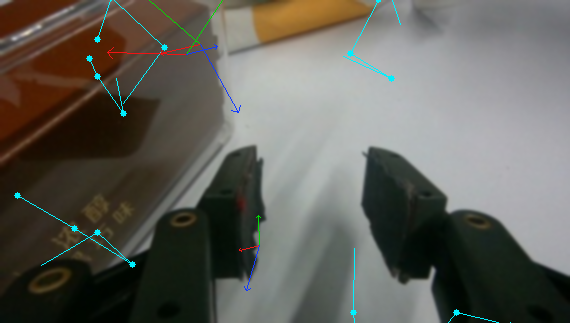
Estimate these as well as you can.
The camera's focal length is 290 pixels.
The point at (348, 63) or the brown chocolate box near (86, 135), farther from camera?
The point at (348, 63)
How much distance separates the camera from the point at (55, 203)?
Approximately 2.7 inches
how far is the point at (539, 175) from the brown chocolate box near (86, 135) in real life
Approximately 7.4 inches
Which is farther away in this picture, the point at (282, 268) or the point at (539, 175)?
The point at (539, 175)
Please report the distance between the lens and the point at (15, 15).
Approximately 3.1 inches
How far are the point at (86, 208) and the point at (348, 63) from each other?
Approximately 6.1 inches
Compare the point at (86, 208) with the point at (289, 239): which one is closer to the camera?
The point at (86, 208)
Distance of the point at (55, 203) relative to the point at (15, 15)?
Approximately 2.1 inches
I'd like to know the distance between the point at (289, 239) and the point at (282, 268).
Approximately 0.4 inches
